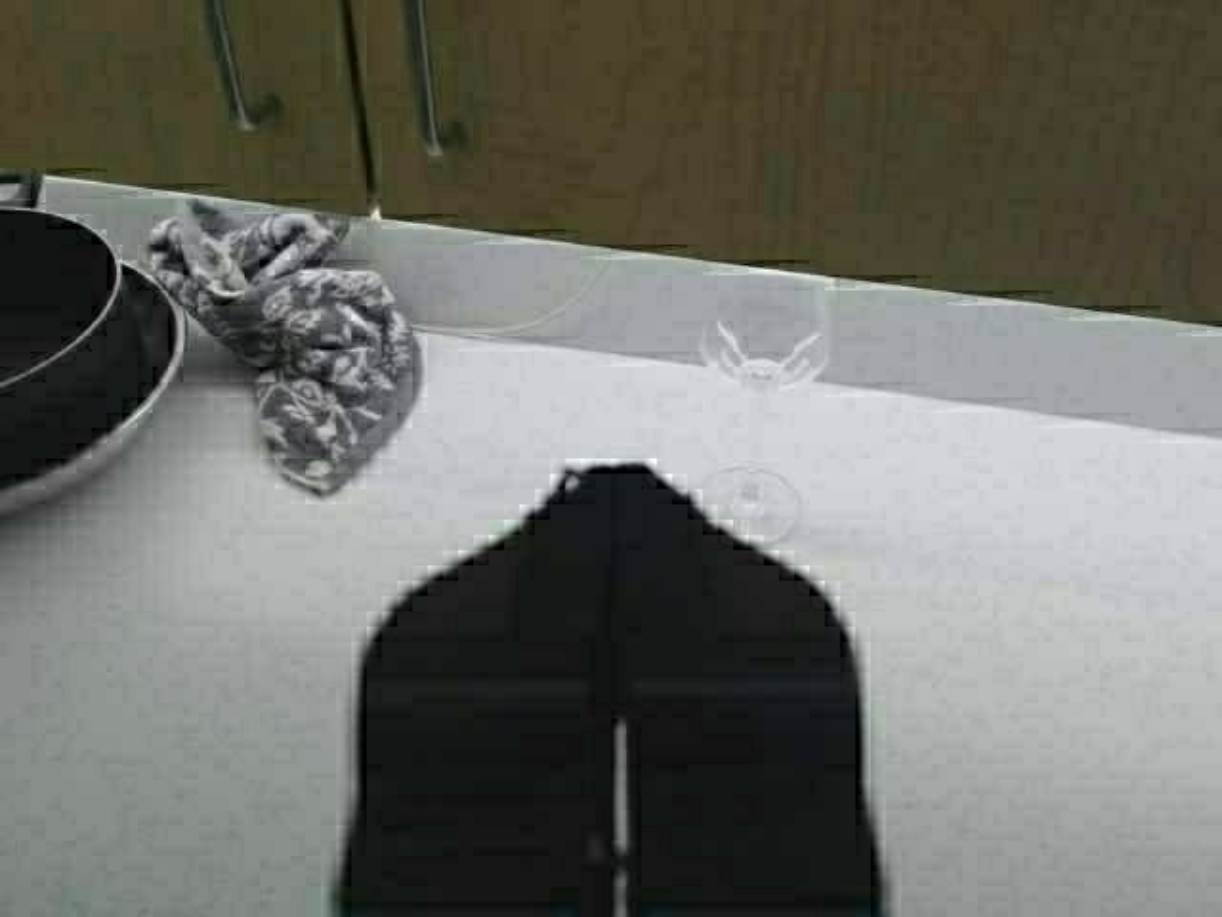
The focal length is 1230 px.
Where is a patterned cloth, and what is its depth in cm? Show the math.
Position in the image: (333, 348)
Edges: (231, 219), (379, 448)
Size in pixels = sqrt((379 - 231)**2 + (448 - 219)**2) = 273 px
True size ~ 18.0 cm
Depth = focal length * true size / size in pixels = 1230 * 18.0 / 273 = 81.1 cm
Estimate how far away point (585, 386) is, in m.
0.874
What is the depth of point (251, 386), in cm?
86.0
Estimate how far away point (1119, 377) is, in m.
0.816
